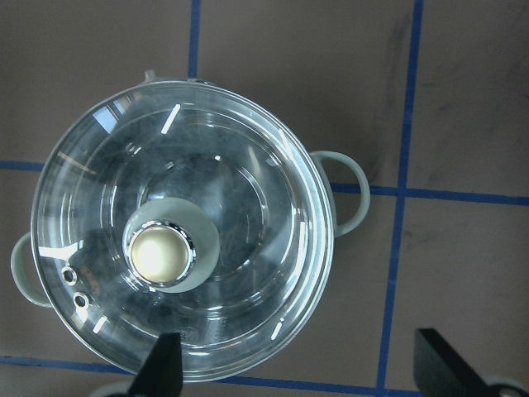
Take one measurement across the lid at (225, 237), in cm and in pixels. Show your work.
True size ≈ 24.3 cm
Endpoints: (35, 201), (330, 258)
Size in the image = √((330 − 35)² + (258 − 201)²) = 300 px
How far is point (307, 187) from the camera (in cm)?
30.5
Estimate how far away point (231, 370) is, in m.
0.306
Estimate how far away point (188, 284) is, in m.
0.254
